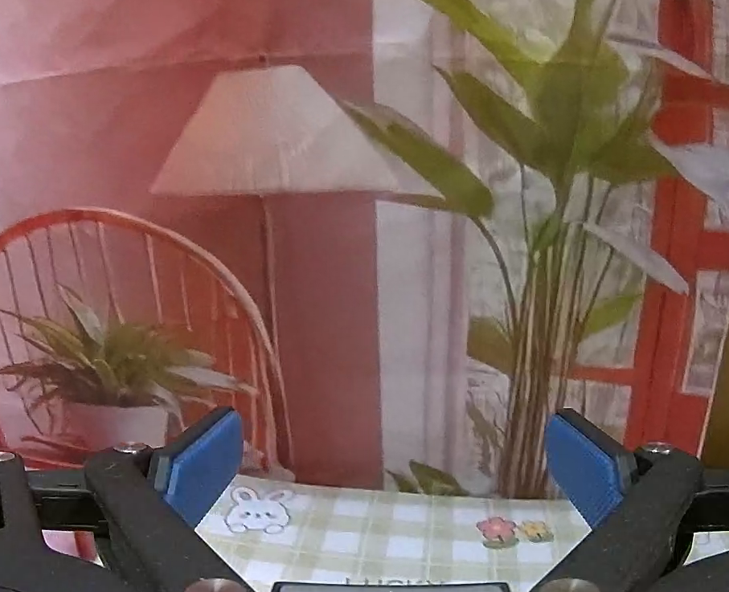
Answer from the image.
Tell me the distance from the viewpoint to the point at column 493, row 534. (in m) Approx. 0.604 m.
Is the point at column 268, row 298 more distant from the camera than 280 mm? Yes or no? Yes.
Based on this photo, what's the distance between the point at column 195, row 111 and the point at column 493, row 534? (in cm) Approx. 53.3 cm.
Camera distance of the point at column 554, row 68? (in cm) Approx. 52.4 cm.
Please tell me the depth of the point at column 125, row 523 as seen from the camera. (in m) Approx. 0.075 m.
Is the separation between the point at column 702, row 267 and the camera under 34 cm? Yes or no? No.
